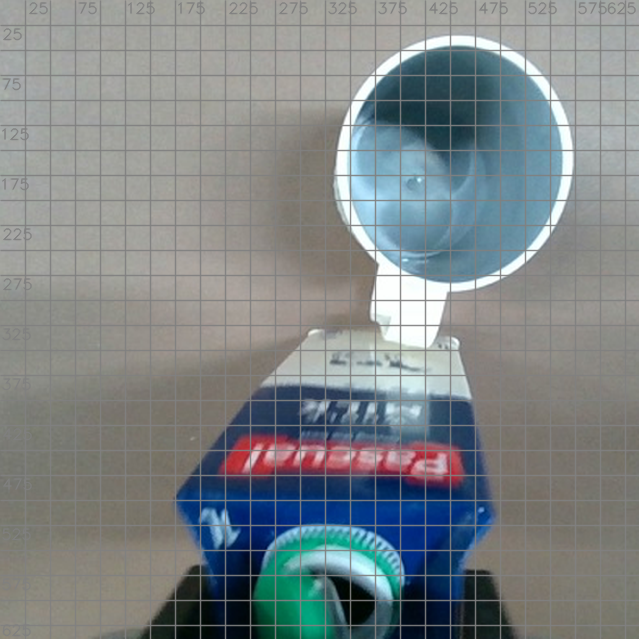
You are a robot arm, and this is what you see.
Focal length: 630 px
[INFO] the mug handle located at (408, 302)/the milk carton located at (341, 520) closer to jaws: The milk carton
